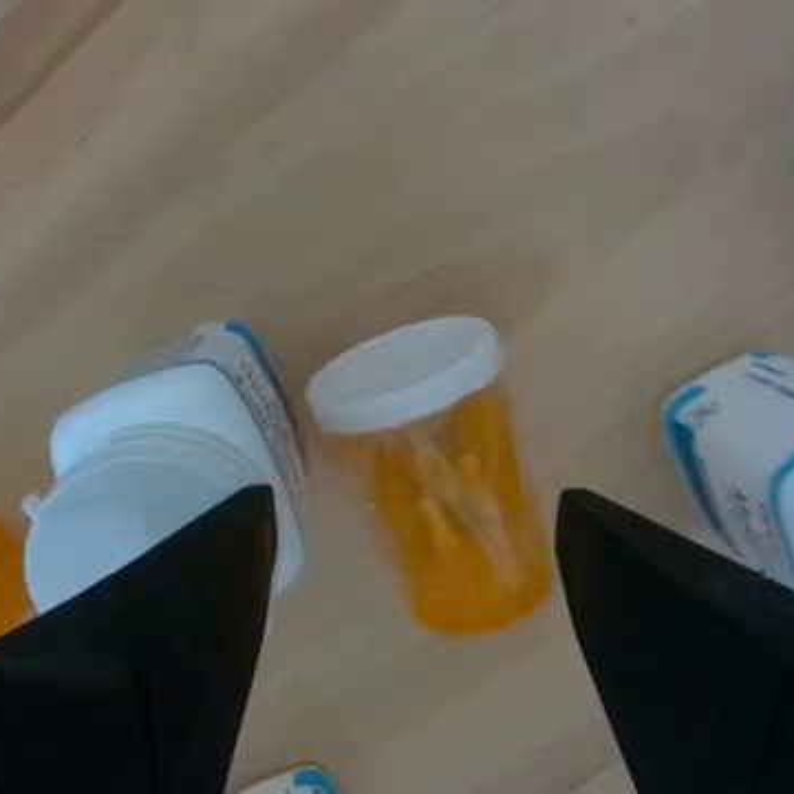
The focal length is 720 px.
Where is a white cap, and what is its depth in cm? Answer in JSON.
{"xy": [404, 376], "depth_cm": 15.4}
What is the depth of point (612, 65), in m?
0.17
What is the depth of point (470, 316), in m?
0.17
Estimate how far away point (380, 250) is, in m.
0.18
